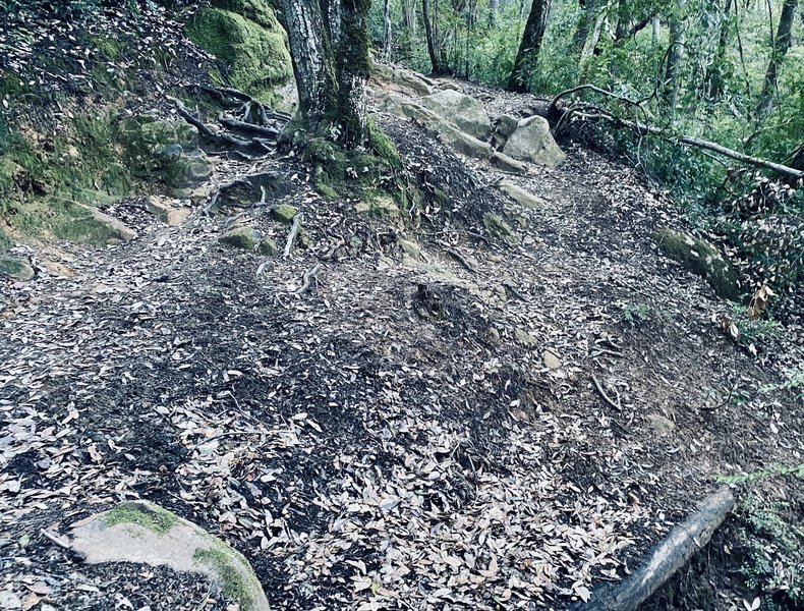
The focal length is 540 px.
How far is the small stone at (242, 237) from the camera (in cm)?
501.6
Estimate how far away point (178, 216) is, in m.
5.727
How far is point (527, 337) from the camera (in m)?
5.094
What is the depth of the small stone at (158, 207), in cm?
577.0
